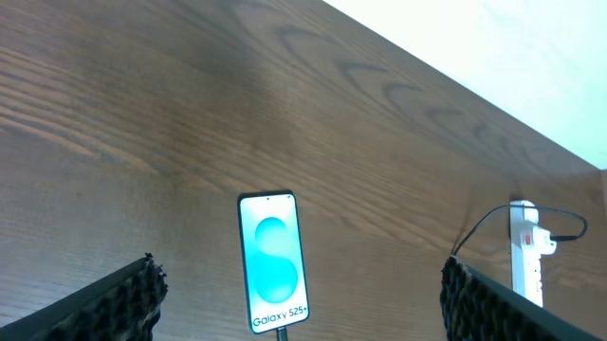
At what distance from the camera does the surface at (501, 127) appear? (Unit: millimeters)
That's 676 mm.

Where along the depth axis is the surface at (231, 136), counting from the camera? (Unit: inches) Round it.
That's 15 in.

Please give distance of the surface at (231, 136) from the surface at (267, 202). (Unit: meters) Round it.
approx 0.09 m

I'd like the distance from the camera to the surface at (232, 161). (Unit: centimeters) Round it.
Close to 38 cm.

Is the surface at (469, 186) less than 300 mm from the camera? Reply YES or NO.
NO

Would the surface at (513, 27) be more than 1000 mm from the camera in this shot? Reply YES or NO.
NO

